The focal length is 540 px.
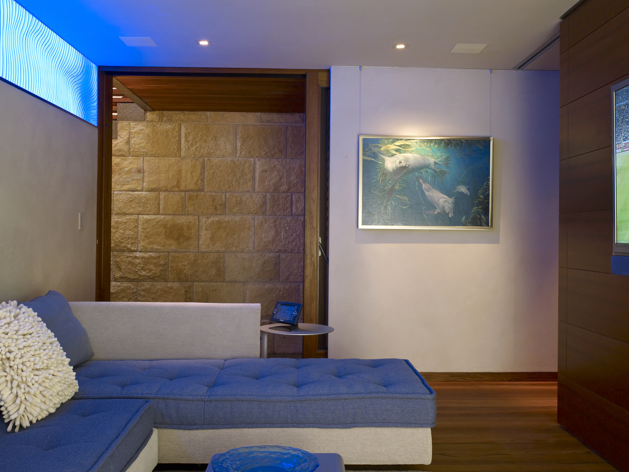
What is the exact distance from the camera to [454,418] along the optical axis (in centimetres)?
351

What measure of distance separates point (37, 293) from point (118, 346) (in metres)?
0.72

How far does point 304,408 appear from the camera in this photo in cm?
251

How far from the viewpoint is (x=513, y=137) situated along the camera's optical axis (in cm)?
460

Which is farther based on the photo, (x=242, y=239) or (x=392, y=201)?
(x=242, y=239)

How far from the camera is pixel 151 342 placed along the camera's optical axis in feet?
10.6

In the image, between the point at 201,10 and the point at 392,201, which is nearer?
the point at 201,10

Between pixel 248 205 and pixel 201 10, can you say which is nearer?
pixel 201 10

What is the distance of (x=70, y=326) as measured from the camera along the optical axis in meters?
2.88

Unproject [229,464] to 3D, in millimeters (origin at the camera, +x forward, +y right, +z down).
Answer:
(1766, -284, 767)

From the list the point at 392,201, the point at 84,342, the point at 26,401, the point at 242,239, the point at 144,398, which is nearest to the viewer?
the point at 26,401

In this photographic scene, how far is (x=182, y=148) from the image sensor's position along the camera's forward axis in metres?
5.77

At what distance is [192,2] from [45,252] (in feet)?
6.09

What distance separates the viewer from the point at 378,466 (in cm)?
268

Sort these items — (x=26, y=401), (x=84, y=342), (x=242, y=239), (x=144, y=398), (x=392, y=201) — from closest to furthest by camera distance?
(x=26, y=401), (x=144, y=398), (x=84, y=342), (x=392, y=201), (x=242, y=239)

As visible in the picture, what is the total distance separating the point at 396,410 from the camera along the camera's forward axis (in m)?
2.53

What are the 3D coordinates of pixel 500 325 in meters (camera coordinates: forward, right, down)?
(4.54, 1.58, 0.76)

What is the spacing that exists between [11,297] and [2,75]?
1.26 meters

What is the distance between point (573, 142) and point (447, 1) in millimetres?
1136

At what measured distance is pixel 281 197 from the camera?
5794mm

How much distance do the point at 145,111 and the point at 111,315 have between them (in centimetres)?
312

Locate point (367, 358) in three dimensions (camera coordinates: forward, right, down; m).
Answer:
(3.91, 0.39, 0.91)

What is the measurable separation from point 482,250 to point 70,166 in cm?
332
